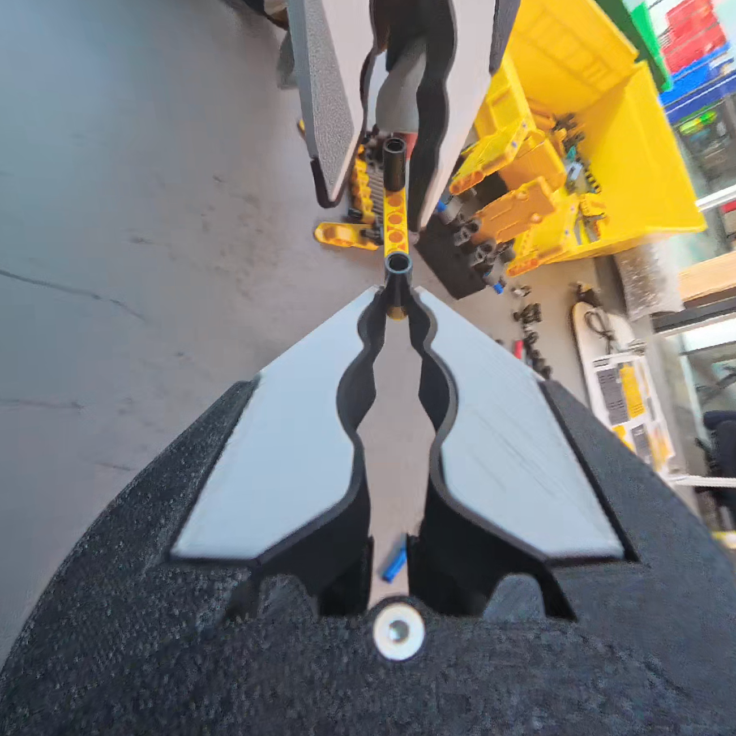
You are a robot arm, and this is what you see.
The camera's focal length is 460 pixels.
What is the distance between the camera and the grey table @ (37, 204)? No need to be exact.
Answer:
15 centimeters
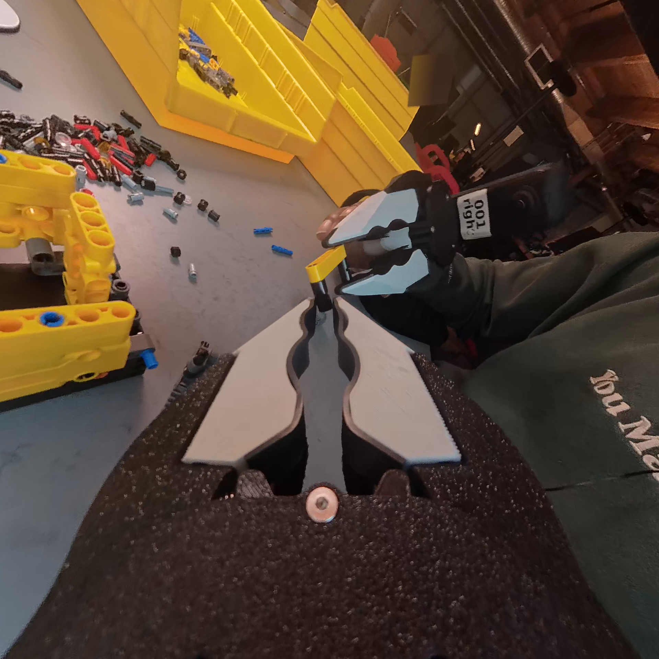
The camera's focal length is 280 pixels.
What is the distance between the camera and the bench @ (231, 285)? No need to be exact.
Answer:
22 centimeters
